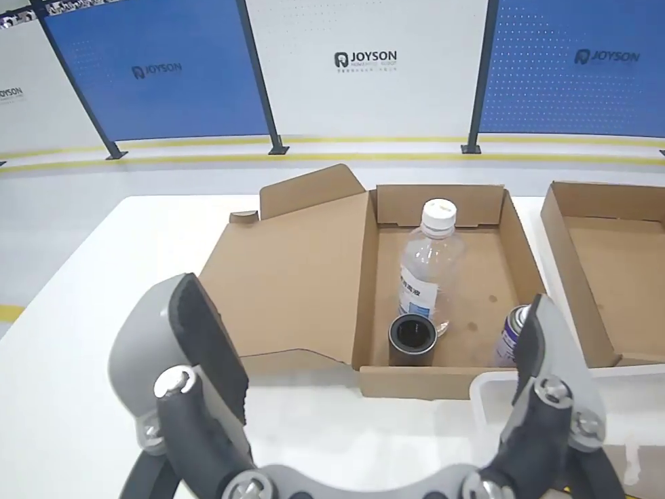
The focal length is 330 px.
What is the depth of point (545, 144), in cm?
227.3
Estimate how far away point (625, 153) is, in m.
2.152
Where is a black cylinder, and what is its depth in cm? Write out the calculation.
Pixel: (408, 344)
Edges: (413, 313), (413, 366)
Apparent span = 366 - 313 = 53 px
Real span: about 5.5 cm
Distance from the camera = focal length * real span / apparent span = 330 * 5.5 / 53 = 34.2 cm
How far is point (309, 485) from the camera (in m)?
0.063
